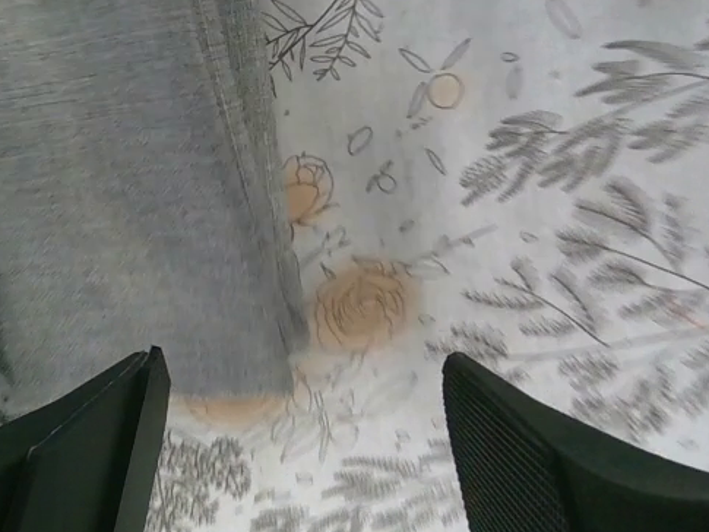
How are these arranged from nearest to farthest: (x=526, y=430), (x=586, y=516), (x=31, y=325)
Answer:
(x=586, y=516), (x=526, y=430), (x=31, y=325)

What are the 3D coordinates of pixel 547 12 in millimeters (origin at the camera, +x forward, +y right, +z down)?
(166, 49, -65)

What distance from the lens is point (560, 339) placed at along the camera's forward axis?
0.649 feet

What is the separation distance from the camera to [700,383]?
21.1 centimetres

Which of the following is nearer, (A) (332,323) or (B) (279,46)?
(B) (279,46)

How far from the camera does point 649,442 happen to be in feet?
0.71

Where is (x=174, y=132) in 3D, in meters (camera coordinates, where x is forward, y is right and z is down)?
(0.161, -0.047, -0.035)

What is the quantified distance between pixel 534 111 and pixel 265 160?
7.4cm

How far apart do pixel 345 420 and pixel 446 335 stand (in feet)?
0.14

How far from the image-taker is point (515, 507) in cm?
9.7

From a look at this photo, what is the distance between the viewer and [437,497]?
211 mm

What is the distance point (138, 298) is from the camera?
0.17 meters

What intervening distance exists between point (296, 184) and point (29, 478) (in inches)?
4.34

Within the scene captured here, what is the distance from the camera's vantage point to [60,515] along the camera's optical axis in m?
0.08

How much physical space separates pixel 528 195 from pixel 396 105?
0.05 meters

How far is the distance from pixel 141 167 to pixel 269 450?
3.76 inches

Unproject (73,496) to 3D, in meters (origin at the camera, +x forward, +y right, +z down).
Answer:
(0.088, -0.041, 0.034)

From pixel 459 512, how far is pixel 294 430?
2.61 inches

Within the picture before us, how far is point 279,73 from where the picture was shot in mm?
161

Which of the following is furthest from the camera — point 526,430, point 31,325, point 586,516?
point 31,325

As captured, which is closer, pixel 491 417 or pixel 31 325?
pixel 491 417

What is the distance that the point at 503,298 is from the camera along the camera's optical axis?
0.625 feet

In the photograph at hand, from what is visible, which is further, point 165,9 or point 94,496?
point 165,9
